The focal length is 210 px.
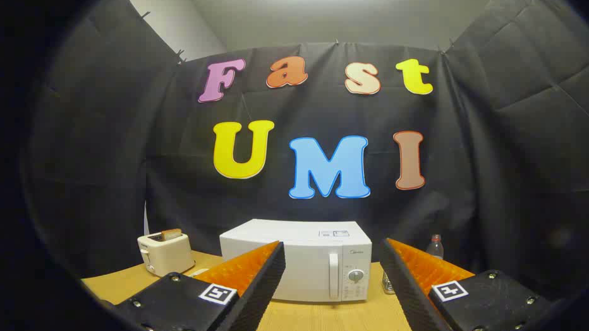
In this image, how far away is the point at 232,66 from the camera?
42.35 inches

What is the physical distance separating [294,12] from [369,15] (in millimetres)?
804

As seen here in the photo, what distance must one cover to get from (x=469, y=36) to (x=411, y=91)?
51.5 centimetres

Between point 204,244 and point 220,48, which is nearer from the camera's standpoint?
point 204,244

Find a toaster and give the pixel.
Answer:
(162, 252)

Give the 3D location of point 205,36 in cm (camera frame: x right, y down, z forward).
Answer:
(-119.8, -174.9, 188.2)

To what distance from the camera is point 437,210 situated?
2.365 feet

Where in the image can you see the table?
(328, 330)

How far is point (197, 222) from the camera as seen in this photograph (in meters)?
0.90

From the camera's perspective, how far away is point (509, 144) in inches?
17.28

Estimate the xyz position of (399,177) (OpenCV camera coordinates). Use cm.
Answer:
(44.4, 6.0, 80.5)

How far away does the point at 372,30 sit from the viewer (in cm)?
170.4

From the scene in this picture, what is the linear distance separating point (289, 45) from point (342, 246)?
1239 mm

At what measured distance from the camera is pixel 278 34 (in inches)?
79.25

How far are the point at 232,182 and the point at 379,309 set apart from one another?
2.683 ft

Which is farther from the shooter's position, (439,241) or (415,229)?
(415,229)

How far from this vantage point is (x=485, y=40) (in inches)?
16.91

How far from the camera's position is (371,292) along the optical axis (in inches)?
19.32

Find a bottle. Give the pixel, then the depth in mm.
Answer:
(435, 246), 449 mm

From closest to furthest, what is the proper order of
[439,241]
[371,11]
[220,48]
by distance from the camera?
[439,241]
[371,11]
[220,48]

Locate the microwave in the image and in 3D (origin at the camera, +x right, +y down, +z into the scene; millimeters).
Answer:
(302, 257), at (10, 258, 463)
